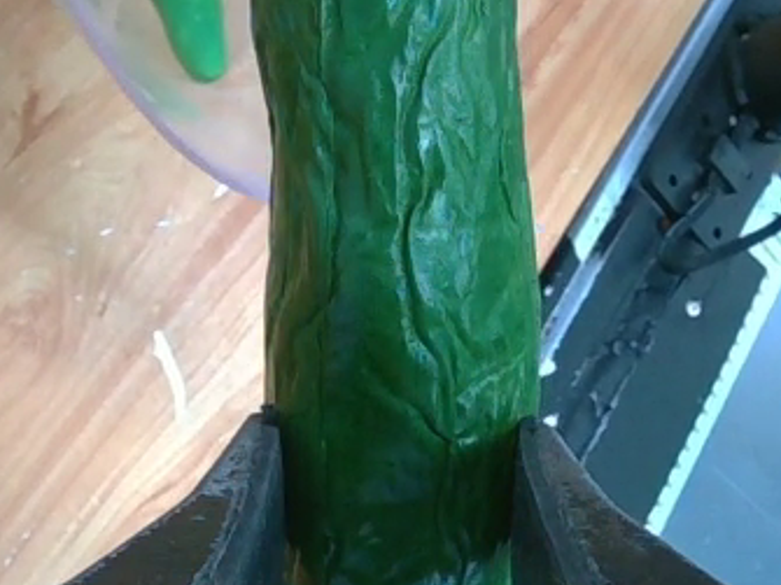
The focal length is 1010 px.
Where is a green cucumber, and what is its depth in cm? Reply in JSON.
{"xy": [388, 171], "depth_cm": 11.8}
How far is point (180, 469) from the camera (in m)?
0.369
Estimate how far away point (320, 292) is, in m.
0.124
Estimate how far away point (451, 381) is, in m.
0.127
